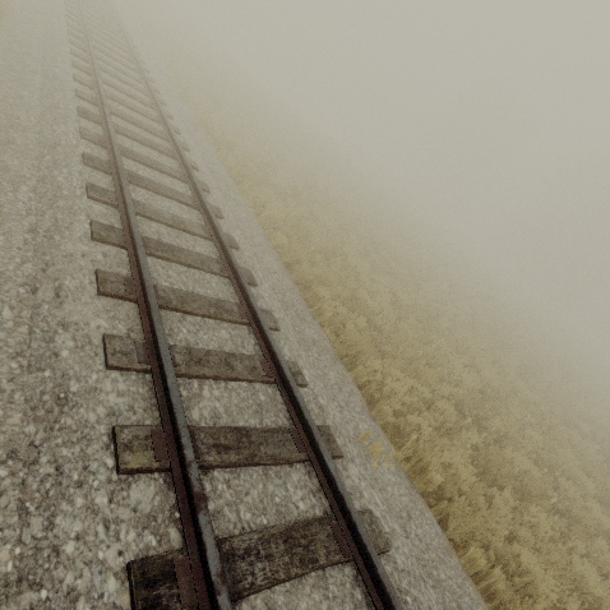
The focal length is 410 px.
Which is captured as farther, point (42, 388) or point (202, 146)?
point (202, 146)

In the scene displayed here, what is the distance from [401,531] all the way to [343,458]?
3.41ft

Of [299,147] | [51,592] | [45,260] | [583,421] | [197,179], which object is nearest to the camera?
[51,592]

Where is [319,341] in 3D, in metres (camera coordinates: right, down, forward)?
(0.28, 0.63, 7.07)

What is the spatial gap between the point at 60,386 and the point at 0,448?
634 mm

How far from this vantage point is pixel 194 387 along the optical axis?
14.3 ft

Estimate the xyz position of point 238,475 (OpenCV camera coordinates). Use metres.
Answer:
(-0.60, 1.57, 3.80)

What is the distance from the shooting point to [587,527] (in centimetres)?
777

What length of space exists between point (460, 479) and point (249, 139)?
614 inches

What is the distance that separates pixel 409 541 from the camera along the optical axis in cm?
456

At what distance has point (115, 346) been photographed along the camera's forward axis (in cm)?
412

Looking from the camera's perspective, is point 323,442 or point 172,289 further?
point 172,289

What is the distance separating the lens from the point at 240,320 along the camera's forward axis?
18.8ft

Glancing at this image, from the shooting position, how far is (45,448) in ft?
10.4

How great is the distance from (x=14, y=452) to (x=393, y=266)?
13799 mm

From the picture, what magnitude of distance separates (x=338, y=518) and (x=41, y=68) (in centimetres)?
1095

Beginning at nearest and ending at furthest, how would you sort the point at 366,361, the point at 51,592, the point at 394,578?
the point at 51,592 → the point at 394,578 → the point at 366,361

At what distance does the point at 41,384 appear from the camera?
3.56 m

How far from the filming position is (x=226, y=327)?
5.53m

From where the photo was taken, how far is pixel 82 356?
389 cm

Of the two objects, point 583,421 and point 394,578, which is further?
point 583,421
